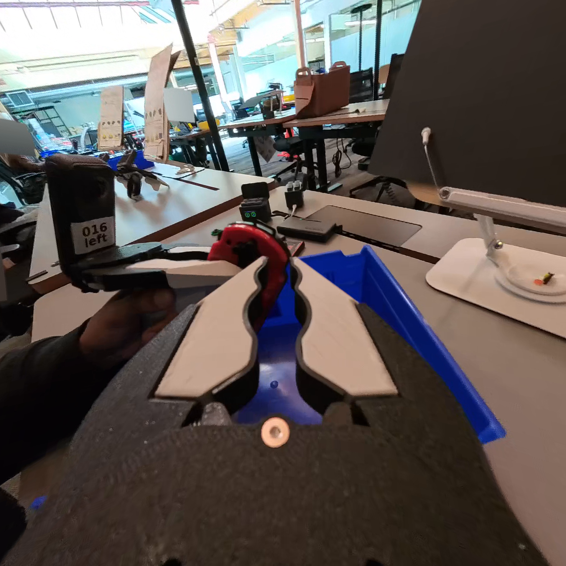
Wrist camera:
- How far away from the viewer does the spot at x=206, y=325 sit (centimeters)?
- Depth: 8.5 cm.
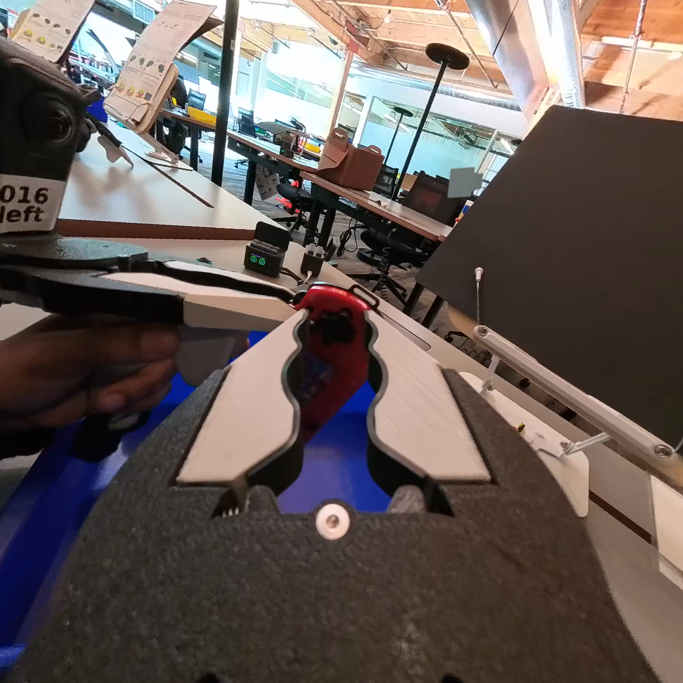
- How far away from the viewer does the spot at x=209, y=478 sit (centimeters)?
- Depth: 6.3 cm.
